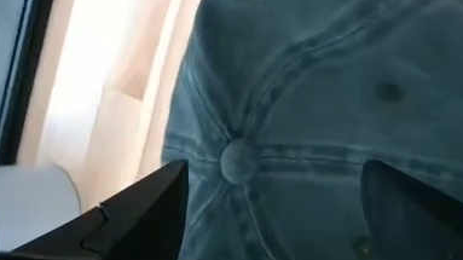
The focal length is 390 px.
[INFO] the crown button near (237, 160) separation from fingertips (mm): 32
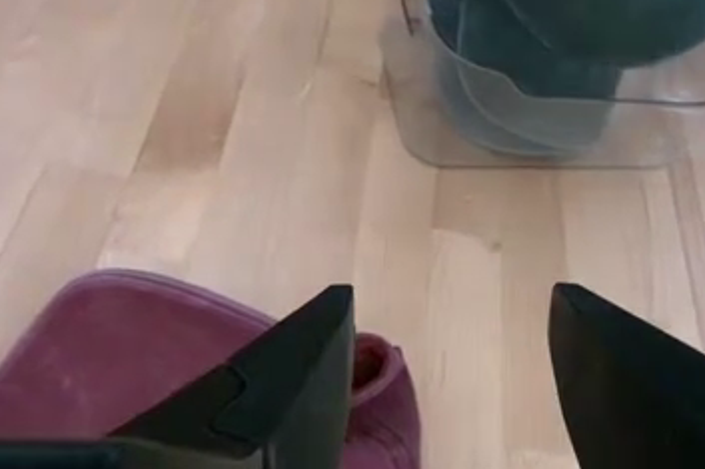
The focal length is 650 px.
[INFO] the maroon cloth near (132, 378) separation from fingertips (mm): 250
